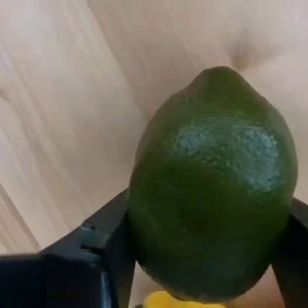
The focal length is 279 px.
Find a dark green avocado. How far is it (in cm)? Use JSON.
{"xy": [212, 185], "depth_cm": 7.0}
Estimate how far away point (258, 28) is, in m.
0.117
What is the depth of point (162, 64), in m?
0.127
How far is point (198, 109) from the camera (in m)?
0.074
